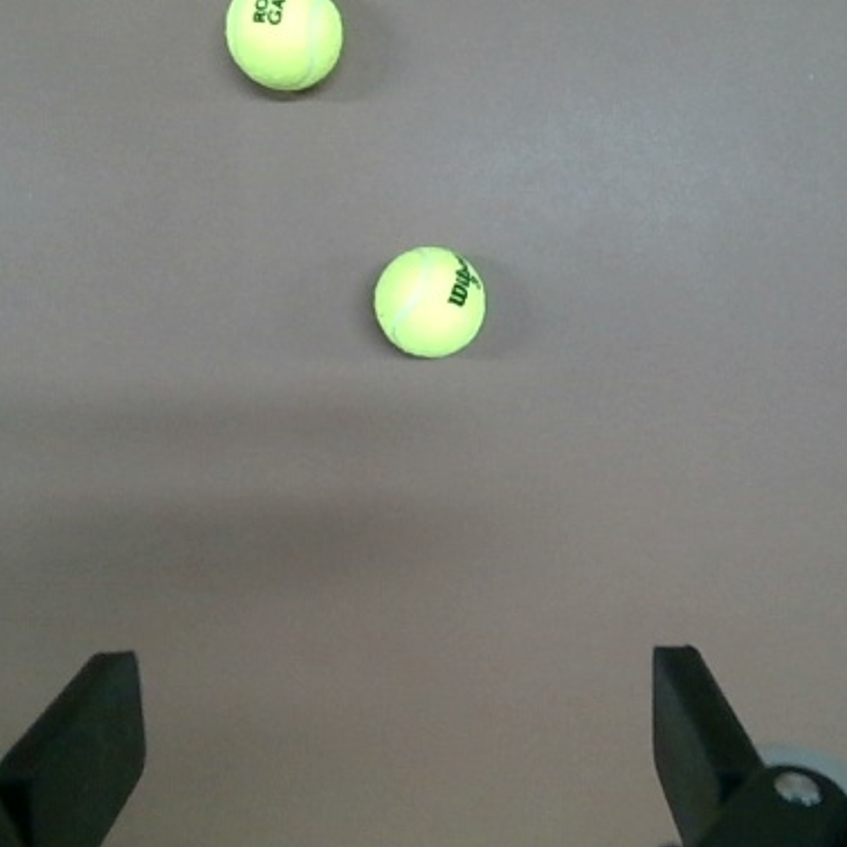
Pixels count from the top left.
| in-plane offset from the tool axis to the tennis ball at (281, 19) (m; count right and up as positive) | -0.084, 0.207 |
